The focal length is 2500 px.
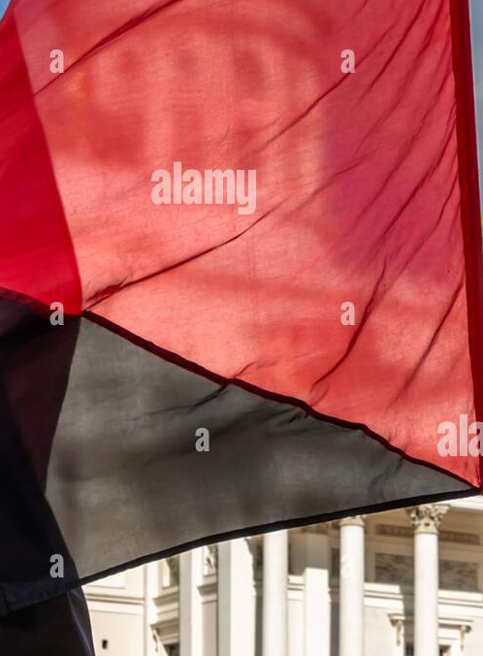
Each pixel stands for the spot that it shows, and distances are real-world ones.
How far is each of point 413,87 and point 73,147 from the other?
153 cm

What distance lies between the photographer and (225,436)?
1104 cm

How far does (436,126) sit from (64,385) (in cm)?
197

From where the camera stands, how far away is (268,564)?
6749 cm

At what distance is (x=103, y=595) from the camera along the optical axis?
240ft

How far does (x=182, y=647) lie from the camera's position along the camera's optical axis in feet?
227

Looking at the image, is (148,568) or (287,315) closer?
(287,315)

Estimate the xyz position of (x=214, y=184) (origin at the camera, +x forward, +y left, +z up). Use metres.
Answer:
(11.06, 0.12, 0.63)

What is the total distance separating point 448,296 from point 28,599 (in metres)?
2.25

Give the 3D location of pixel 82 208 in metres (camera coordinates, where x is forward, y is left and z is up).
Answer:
(10.99, 0.70, 0.53)

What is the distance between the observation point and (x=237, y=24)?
440 inches

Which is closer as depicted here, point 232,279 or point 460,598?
point 232,279

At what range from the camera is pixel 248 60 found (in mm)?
11144

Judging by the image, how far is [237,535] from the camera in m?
10.9

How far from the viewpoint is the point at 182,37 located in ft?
36.8

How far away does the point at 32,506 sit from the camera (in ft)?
34.4

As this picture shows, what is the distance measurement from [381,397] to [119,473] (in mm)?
1183

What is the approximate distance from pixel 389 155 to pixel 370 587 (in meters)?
63.6

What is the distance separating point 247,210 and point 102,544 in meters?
1.59

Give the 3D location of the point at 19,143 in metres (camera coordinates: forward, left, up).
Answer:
(11.07, 0.98, 0.82)
